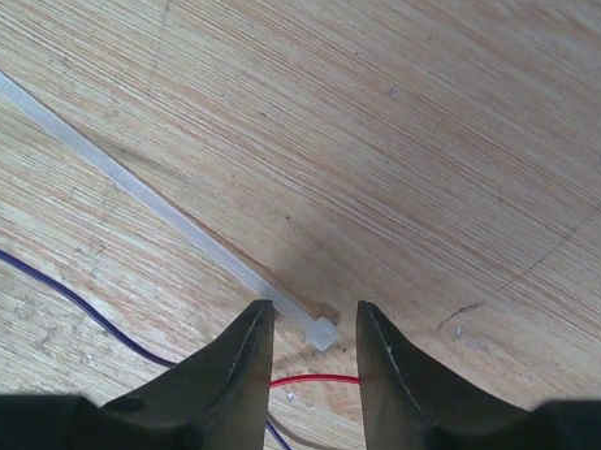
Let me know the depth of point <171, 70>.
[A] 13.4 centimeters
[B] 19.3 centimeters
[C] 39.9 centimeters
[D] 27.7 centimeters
[A] 13.4 centimeters
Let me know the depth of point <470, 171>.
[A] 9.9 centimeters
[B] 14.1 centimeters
[B] 14.1 centimeters
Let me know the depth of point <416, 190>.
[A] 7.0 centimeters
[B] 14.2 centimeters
[B] 14.2 centimeters
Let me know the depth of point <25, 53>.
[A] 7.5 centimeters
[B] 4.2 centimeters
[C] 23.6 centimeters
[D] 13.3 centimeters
[D] 13.3 centimeters
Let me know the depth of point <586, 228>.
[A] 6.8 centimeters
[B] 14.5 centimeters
[B] 14.5 centimeters
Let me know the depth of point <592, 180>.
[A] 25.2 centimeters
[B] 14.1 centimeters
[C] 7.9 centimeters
[B] 14.1 centimeters
